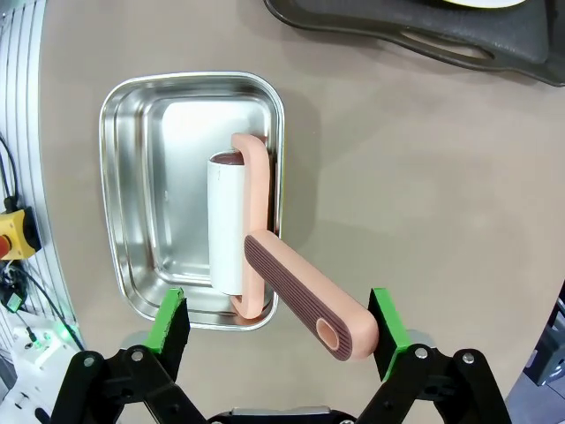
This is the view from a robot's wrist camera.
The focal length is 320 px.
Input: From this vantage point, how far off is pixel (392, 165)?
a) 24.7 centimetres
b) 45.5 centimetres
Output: a) 24.7 centimetres
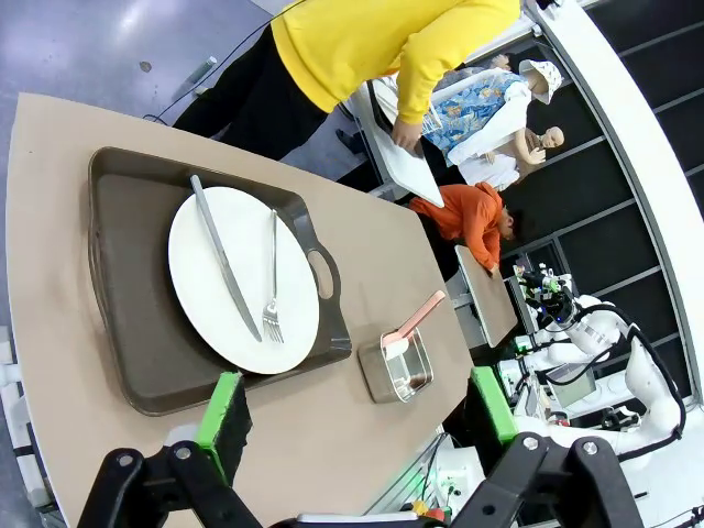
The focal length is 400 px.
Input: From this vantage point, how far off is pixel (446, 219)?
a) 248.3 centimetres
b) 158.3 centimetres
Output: a) 248.3 centimetres
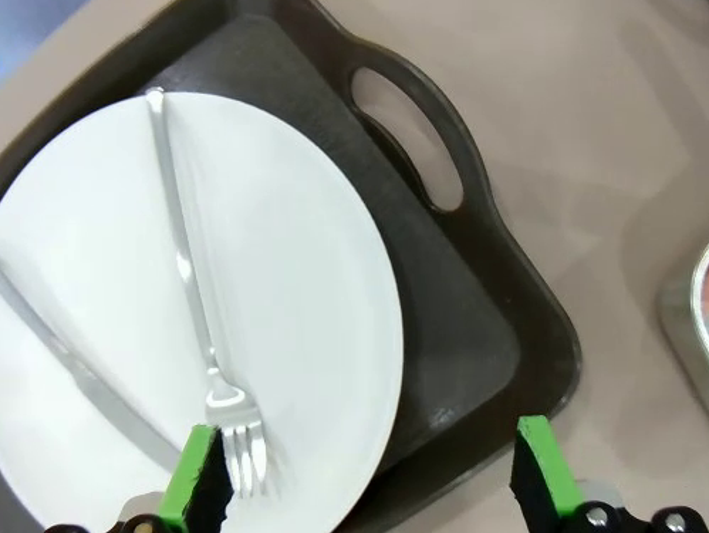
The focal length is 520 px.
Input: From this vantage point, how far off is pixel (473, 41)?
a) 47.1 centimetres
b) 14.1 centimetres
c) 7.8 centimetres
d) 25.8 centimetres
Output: d) 25.8 centimetres
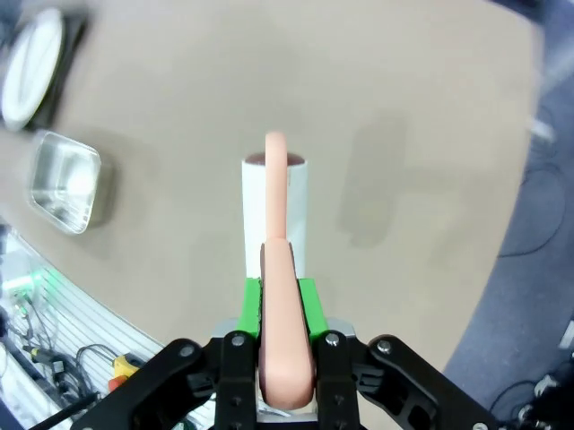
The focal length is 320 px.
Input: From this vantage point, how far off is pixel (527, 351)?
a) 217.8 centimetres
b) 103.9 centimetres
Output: b) 103.9 centimetres
